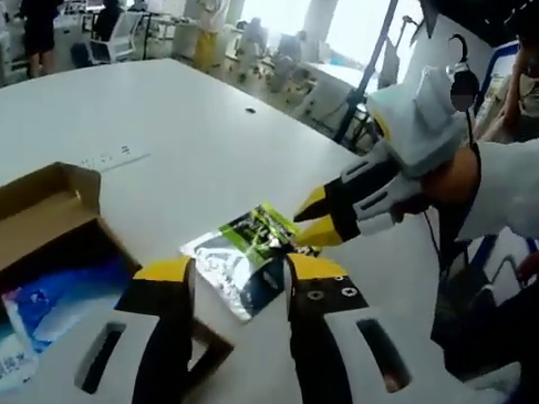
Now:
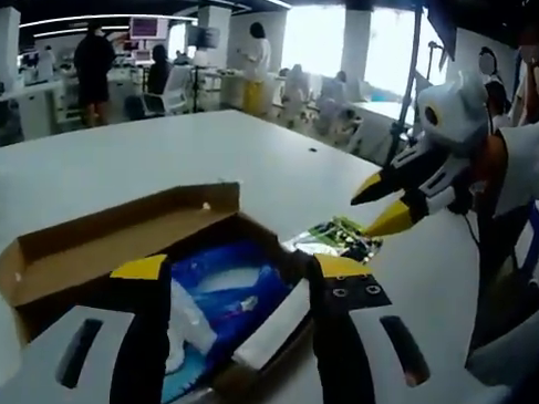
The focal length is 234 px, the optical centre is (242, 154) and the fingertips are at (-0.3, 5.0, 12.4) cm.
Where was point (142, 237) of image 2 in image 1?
[15, 231]
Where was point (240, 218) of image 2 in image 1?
[99, 227]
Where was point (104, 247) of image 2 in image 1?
out of view
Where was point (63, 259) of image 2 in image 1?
out of view
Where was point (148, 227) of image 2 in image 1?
[25, 217]
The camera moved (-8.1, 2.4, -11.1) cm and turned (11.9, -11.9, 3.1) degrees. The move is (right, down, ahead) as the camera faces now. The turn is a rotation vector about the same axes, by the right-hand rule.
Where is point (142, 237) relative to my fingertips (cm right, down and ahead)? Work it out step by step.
Same point in image 1: (15, 231)
Lens distortion: too large to triangulate
Depth by eye ≈ 26.9 cm
Right of the camera ≈ -12.9 cm
Down from the camera ≈ 10.8 cm
From the fingertips = (right, down, depth) − fingertips = (-12.9, 10.8, 26.9) − (-0.3, 5.0, 12.4) = (-12.6, 5.8, 14.5) cm
Would the fingertips close on that exact spot? no
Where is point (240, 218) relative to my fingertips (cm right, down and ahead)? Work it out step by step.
Same point in image 1: (99, 227)
Lens distortion: too large to triangulate
Depth by eye ≈ 28.0 cm
Right of the camera ≈ -0.2 cm
Down from the camera ≈ 7.9 cm
From the fingertips = (right, down, depth) − fingertips = (-0.2, 7.9, 28.0) − (-0.3, 5.0, 12.4) = (0.1, 2.9, 15.6) cm
Would the fingertips close on that exact spot? no
